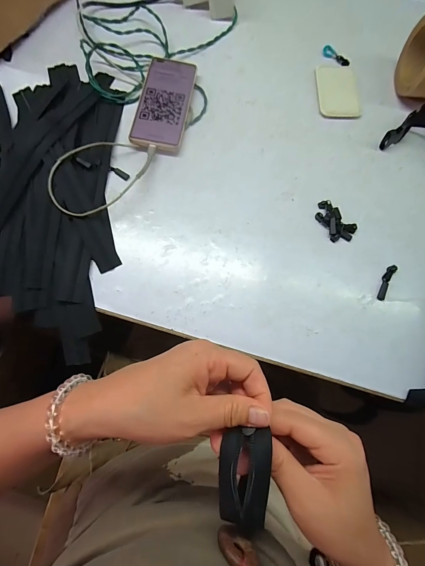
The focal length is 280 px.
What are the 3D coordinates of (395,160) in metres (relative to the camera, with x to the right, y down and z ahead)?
(0.284, -0.191, 0.433)

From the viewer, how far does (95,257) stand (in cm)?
37.6

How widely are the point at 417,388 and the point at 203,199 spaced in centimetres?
37.3

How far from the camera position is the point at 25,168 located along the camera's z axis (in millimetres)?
376

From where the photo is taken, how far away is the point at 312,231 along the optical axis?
0.400 meters

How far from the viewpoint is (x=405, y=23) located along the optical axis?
500 mm

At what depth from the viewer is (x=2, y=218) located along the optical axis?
1.228 feet

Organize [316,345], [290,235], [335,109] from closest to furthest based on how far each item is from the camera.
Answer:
[316,345] < [290,235] < [335,109]

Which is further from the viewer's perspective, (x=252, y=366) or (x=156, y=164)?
(x=156, y=164)

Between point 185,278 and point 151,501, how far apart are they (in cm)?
25.0

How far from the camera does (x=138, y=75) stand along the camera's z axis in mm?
453

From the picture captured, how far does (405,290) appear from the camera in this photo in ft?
1.249

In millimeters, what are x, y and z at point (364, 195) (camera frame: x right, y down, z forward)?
(226, -130, 417)

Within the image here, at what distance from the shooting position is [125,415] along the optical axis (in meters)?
0.182

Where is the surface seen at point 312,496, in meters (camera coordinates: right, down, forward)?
(0.068, 0.146, 0.191)

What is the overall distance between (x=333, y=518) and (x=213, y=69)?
59.2 centimetres

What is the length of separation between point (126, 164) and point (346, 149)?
13.39 inches

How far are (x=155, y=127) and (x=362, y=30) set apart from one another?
421mm

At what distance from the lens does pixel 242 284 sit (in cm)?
37.8

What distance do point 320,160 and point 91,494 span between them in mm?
541

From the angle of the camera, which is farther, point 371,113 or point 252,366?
point 371,113

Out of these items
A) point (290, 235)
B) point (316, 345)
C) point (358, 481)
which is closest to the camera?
point (358, 481)
